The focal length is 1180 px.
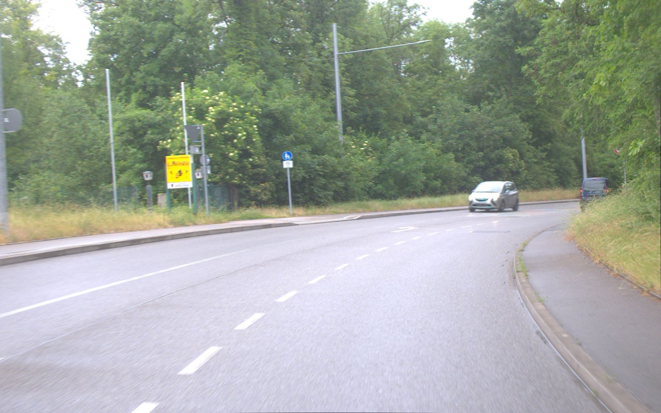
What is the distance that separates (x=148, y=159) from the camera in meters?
54.9

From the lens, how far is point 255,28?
204ft

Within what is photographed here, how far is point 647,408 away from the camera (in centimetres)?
749

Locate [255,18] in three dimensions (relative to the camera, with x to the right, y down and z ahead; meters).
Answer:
(-3.81, -9.63, 62.02)

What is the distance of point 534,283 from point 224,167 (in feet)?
122

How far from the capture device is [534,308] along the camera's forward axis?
14.9 metres

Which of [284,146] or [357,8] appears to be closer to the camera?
[284,146]

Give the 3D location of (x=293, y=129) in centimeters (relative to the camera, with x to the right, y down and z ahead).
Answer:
(-170, -350, 5685)

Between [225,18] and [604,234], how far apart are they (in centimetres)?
4528

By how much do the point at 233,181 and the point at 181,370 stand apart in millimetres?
44321

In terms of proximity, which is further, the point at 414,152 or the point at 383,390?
the point at 414,152

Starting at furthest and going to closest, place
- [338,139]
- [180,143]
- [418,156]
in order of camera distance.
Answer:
[418,156] → [338,139] → [180,143]

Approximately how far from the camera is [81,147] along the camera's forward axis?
59679mm

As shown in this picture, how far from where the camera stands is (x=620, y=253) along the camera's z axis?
1862 cm

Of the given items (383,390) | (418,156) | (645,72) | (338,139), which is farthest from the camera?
(418,156)

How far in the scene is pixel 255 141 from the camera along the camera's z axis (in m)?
53.4

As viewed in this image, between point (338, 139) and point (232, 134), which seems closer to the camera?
point (232, 134)

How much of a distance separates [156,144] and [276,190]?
5961 mm

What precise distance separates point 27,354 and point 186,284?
290 inches

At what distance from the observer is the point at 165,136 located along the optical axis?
54.2 m

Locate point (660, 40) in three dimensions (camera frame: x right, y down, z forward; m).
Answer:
(5.49, -2.66, 19.48)

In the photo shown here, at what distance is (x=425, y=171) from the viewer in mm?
77645

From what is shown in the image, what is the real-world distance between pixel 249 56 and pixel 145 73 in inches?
308
